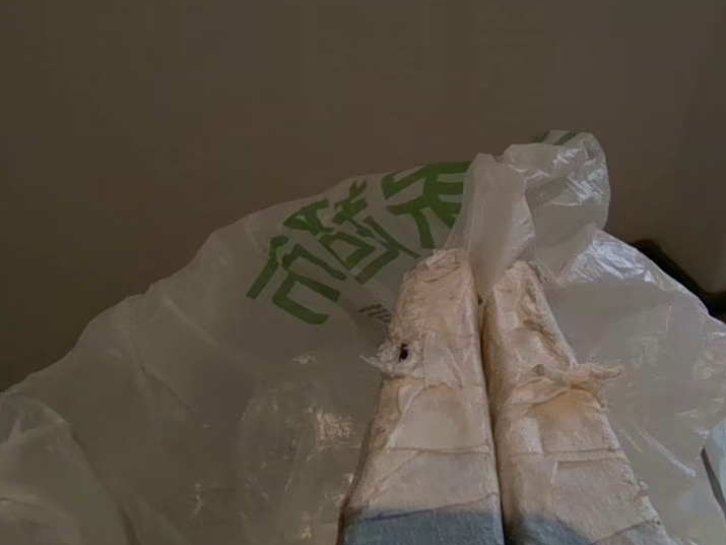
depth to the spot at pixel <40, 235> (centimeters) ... 77.9
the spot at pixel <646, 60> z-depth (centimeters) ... 90.9
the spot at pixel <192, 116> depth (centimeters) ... 75.3
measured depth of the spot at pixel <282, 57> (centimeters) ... 74.4
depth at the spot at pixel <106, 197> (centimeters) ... 77.7
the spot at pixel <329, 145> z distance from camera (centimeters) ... 82.9
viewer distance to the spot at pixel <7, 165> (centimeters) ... 71.8
